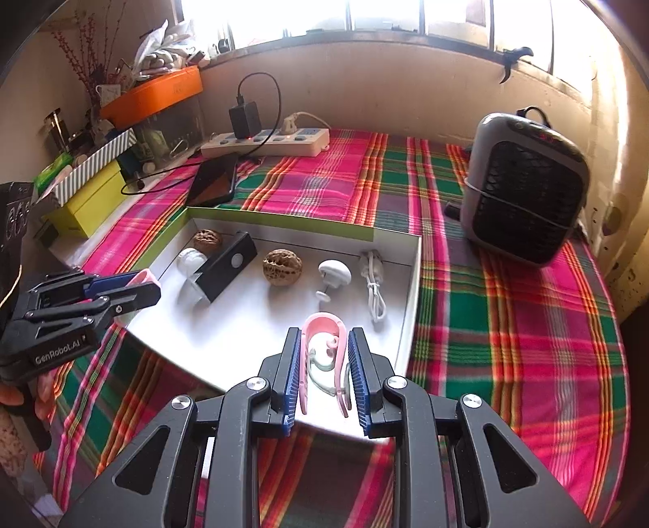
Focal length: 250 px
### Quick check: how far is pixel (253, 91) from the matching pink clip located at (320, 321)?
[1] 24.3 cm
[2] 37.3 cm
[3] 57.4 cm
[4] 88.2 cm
3

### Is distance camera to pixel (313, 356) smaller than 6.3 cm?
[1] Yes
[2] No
2

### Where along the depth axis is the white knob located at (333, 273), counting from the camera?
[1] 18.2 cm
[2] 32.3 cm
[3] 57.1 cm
1

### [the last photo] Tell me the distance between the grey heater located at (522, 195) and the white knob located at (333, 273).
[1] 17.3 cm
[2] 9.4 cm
1

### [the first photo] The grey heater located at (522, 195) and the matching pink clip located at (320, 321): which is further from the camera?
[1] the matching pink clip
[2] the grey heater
2

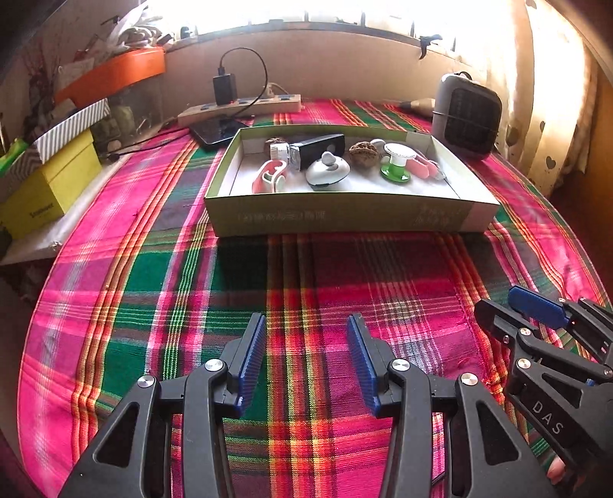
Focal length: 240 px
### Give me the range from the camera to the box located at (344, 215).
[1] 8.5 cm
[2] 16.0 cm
2

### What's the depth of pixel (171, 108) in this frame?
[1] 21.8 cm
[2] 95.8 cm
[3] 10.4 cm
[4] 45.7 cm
4

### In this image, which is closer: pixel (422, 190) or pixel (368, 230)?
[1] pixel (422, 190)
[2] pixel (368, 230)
2

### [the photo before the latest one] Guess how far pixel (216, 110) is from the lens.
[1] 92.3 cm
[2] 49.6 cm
2

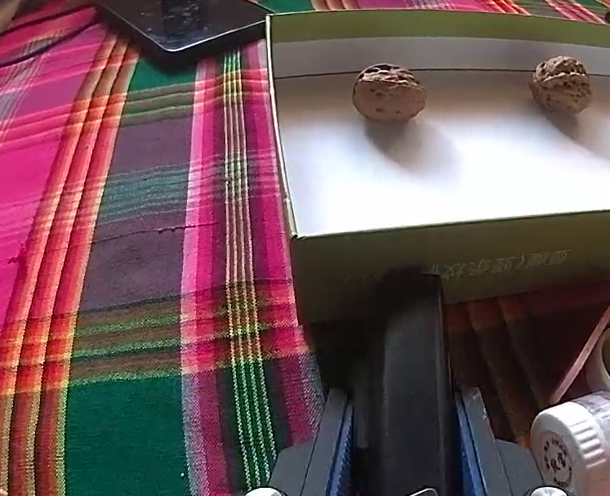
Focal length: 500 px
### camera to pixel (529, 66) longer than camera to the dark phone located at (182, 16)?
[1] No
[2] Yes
1

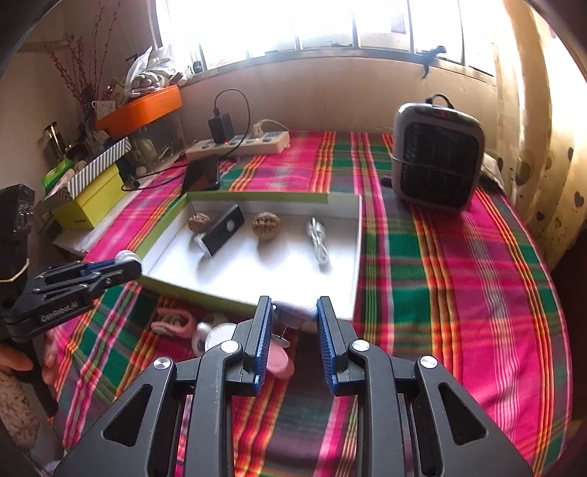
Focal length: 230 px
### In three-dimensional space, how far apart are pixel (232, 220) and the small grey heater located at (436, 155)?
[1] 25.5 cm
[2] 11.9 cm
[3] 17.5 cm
1

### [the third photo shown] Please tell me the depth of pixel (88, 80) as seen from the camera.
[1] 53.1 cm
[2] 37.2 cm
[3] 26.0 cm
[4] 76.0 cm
3

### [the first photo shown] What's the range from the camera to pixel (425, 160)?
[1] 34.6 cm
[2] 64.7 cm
1

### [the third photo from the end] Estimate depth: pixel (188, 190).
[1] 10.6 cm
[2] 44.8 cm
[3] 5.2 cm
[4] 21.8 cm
4

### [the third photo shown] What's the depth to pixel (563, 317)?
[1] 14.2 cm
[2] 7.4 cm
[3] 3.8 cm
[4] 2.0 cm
1

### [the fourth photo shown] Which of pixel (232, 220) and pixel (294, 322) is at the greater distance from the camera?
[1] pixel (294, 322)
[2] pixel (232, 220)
2

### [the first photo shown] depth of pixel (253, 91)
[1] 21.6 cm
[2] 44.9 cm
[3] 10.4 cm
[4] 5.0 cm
2

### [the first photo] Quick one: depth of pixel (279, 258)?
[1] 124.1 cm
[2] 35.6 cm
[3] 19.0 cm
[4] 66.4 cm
3

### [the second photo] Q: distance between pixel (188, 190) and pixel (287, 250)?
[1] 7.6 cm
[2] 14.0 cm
2

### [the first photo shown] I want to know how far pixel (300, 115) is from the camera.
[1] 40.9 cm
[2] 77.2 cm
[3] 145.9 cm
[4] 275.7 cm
1

